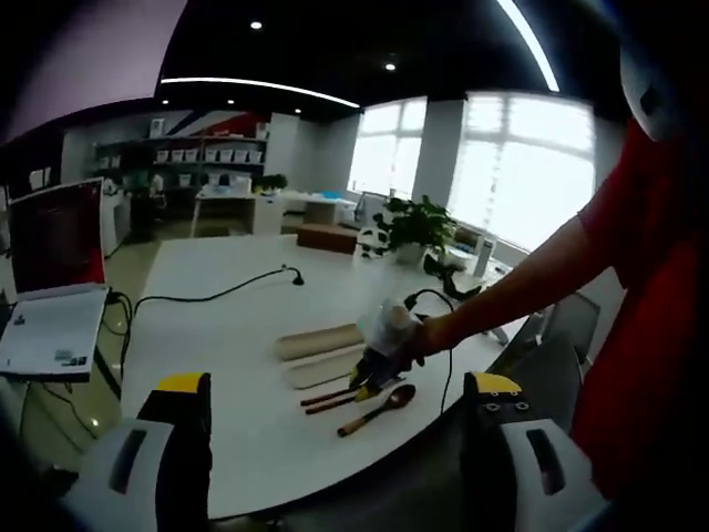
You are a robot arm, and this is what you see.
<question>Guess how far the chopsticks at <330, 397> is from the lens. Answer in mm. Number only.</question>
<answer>382</answer>
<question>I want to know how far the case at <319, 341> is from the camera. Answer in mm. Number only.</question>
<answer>510</answer>
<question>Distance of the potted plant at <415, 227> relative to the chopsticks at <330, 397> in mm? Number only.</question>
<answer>944</answer>
